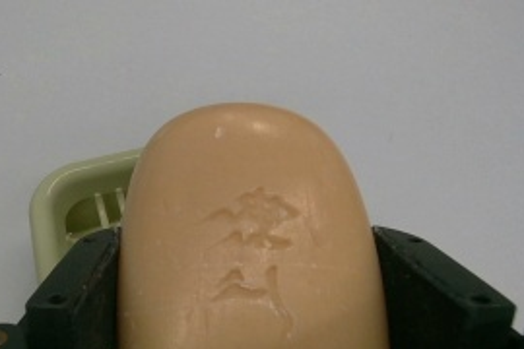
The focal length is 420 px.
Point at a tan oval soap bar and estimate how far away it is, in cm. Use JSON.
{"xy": [255, 324], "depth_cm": 7.3}
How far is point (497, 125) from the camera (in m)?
0.225
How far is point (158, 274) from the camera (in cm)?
8.0
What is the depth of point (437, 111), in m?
0.229
